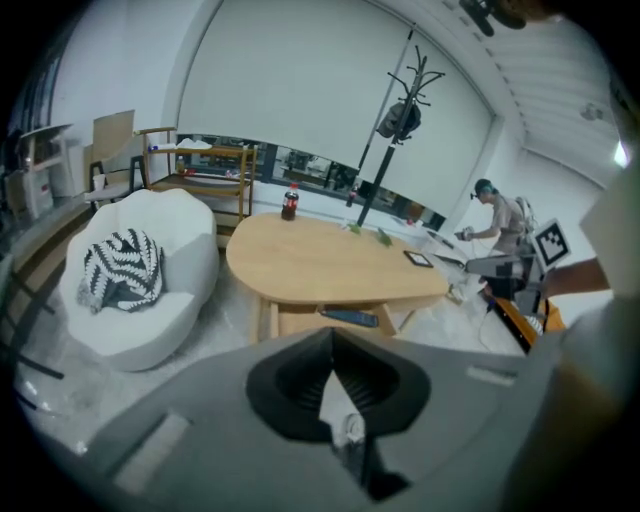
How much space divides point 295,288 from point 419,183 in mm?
1892

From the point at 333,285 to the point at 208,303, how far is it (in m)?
0.69

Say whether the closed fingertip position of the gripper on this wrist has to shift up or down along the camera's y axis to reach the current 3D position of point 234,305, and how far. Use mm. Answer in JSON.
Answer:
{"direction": "down", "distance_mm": 233}

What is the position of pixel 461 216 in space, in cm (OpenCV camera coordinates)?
(200.6, -51.1, 178.9)

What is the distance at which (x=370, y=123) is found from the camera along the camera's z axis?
109.7 cm

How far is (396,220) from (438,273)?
1.17 m

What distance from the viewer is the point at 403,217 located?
186.8 centimetres

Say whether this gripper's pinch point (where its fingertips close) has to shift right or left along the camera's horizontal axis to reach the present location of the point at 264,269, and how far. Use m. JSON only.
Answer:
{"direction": "left", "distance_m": 0.172}

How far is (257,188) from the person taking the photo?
1.16 meters

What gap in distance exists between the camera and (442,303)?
4.149 ft

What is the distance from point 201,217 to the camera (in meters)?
0.59

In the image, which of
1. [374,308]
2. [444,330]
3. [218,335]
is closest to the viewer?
[374,308]

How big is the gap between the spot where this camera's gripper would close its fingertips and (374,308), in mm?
413

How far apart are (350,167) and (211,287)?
1536 mm

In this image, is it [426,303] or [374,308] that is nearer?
[374,308]

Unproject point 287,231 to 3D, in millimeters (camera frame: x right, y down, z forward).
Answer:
(-153, -74, 568)

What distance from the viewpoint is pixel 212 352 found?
47.6 centimetres

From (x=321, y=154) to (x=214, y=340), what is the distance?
1499 millimetres

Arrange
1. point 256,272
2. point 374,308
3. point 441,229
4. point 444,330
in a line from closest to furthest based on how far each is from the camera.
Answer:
point 256,272, point 374,308, point 444,330, point 441,229

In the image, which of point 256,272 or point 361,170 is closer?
point 256,272

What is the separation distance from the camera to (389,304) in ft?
1.54

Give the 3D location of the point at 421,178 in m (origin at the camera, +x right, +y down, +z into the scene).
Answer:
(1.108, -0.850, 1.510)

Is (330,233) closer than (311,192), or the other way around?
(330,233)

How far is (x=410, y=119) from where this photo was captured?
2.301 ft

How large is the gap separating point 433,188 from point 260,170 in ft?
6.63

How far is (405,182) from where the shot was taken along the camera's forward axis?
1.51 meters

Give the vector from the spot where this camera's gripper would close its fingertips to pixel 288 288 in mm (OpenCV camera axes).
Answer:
(-101, 38, 240)
